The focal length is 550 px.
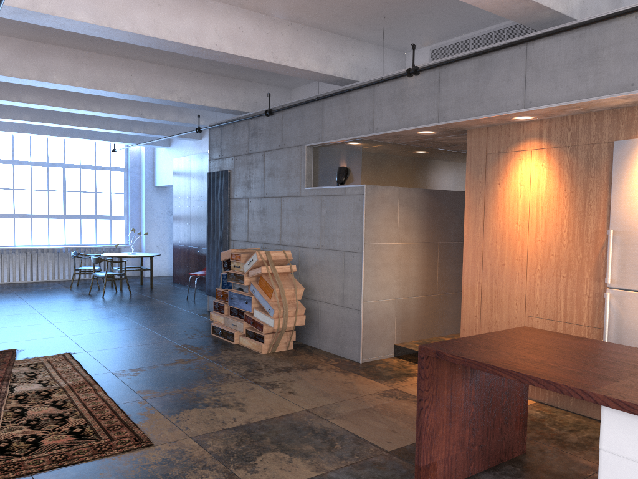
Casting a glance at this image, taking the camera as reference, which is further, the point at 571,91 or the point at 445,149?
the point at 445,149

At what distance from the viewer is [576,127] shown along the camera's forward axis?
4951 millimetres

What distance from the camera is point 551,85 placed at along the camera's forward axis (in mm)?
4604

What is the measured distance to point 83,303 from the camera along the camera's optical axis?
34.9 ft

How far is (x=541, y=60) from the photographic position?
4.67 metres

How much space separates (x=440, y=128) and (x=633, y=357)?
10.9 feet

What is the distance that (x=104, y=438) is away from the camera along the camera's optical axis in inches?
168

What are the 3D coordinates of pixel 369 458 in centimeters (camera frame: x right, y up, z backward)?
(20, -151, -404)

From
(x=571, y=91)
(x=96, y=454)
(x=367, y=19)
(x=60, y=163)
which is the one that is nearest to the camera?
(x=96, y=454)

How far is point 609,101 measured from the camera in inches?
174

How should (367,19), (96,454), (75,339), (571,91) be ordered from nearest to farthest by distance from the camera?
(96,454) → (571,91) → (367,19) → (75,339)

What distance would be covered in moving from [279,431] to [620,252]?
320 centimetres

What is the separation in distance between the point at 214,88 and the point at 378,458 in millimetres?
6666

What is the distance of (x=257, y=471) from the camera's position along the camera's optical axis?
379 centimetres

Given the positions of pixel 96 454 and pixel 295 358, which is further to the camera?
pixel 295 358

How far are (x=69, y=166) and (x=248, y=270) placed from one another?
956 centimetres

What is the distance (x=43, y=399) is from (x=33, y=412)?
0.36m

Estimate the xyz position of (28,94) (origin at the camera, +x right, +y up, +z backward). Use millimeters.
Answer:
(-5000, 2502, -8795)

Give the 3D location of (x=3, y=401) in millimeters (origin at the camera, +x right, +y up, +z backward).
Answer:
(-3078, -1359, -5010)

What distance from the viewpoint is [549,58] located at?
461cm

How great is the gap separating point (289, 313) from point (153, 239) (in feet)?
31.5

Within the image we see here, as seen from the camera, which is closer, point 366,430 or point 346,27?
point 366,430

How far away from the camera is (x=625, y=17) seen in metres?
4.12
